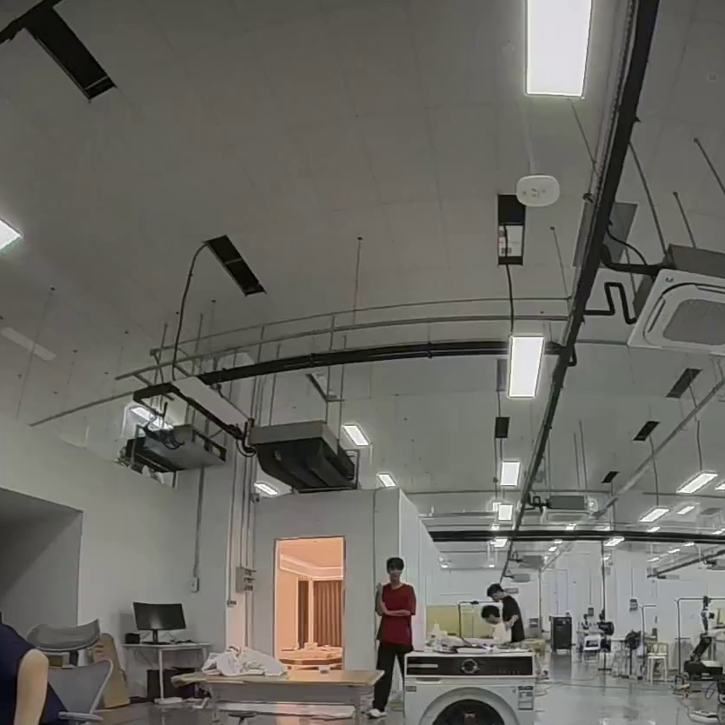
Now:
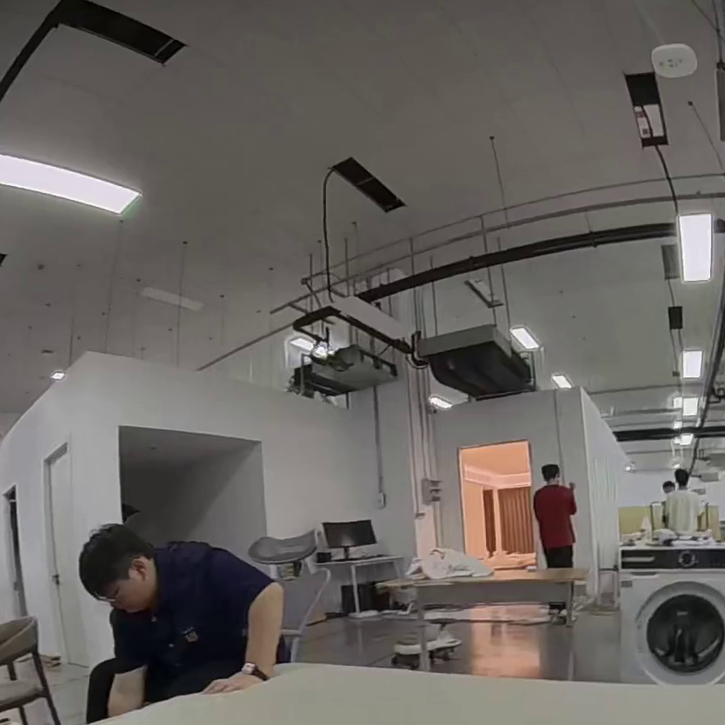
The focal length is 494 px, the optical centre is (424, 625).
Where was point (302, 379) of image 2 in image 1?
[133, 451]
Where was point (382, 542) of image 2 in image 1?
[191, 628]
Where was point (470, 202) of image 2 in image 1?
[326, 297]
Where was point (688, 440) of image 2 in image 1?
[502, 542]
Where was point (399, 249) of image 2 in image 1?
[249, 335]
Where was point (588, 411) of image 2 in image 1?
[406, 512]
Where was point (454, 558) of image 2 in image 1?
[249, 656]
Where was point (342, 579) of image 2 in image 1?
[149, 663]
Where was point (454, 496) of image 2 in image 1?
[267, 586]
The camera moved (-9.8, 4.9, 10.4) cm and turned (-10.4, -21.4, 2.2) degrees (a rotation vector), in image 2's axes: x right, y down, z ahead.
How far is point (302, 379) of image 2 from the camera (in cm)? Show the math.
In image 1: (133, 451)
Lens distortion: too large to triangulate
Depth ~ 624.5 cm
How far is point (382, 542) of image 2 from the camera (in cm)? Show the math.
In image 1: (191, 628)
Lens distortion: too large to triangulate
Depth ~ 726.1 cm
